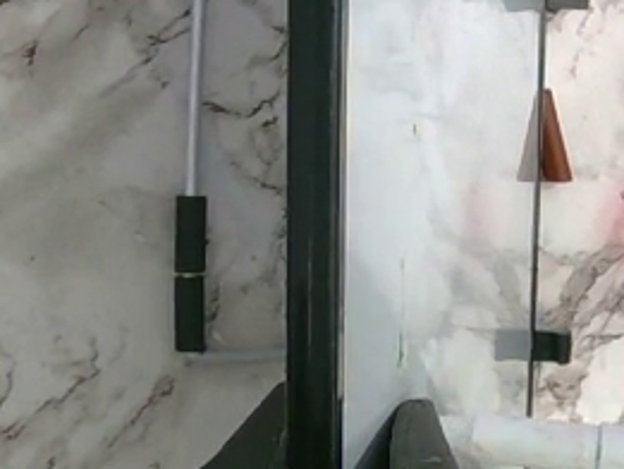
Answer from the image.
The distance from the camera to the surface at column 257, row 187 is 0.342 m.
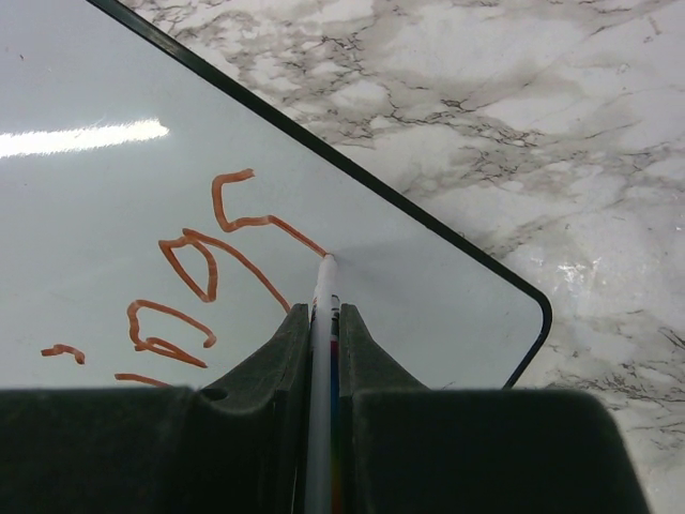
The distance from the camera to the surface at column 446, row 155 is 0.290 m.
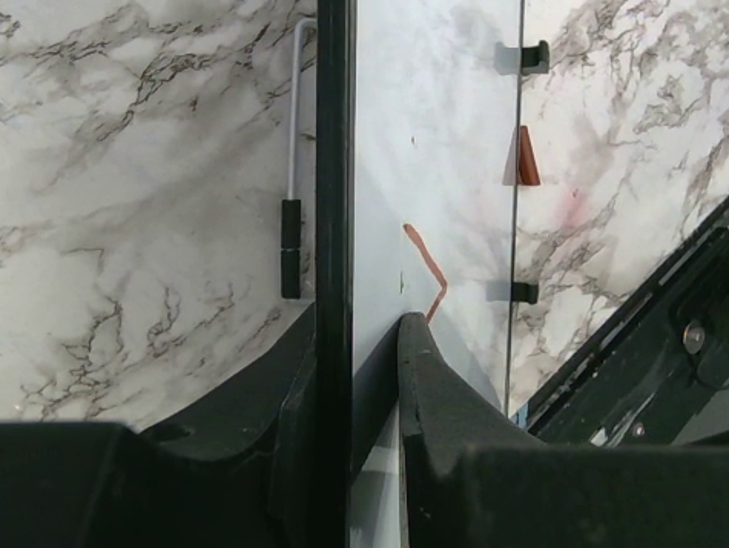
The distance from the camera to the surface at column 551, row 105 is 0.412 m.
